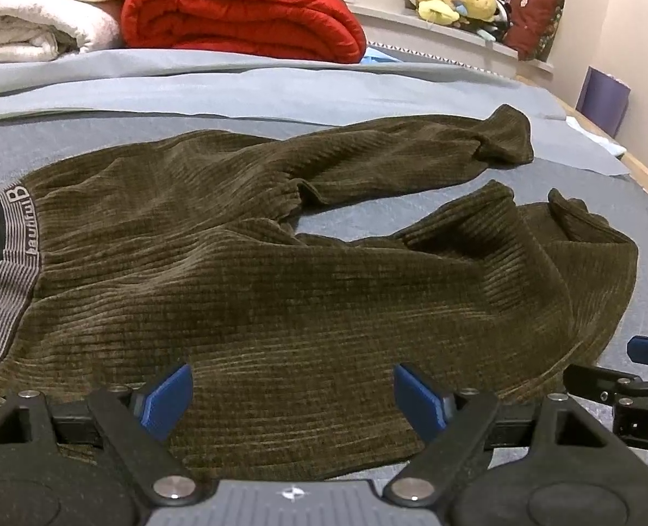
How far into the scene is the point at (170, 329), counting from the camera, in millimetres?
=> 231
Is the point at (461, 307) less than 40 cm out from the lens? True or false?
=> true
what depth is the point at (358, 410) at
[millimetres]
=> 231
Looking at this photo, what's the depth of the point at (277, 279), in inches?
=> 10.2
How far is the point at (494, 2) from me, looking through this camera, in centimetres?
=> 115.2
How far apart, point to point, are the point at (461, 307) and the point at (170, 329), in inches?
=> 8.3
